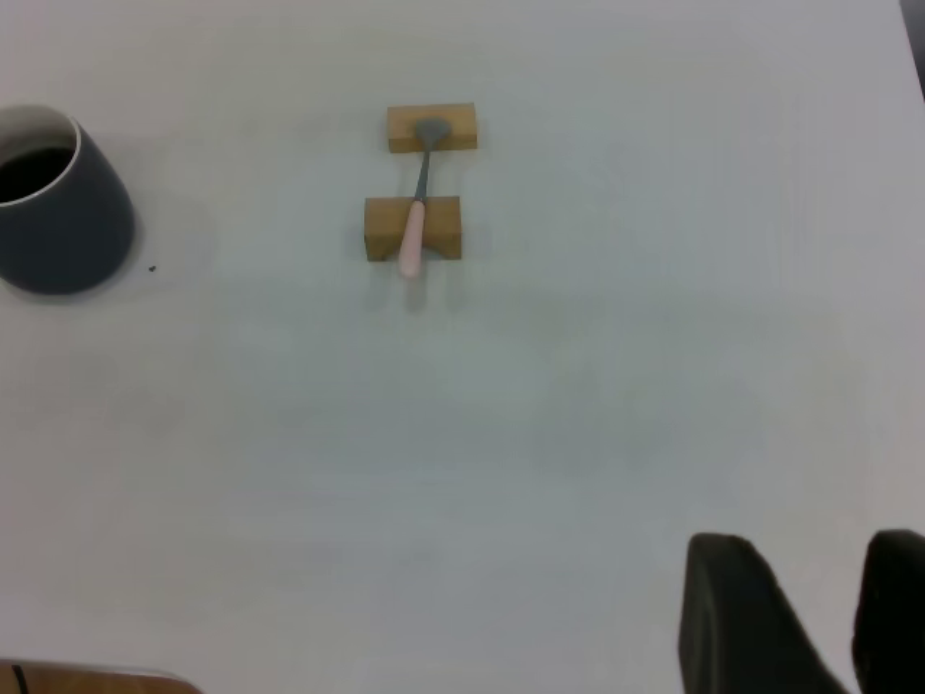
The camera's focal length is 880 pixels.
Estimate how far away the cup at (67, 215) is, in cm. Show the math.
Actual size ≈ 10.6 cm
Opposite edges: (67, 116), (67, 294)
Size in pixels = 294 − 116 = 178 px
Distance = focal length × actual size / size in pixels = 880 × 10.6 / 178 = 52.4 cm
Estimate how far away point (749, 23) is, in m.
0.65
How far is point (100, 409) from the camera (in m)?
0.51
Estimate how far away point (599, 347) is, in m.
0.53
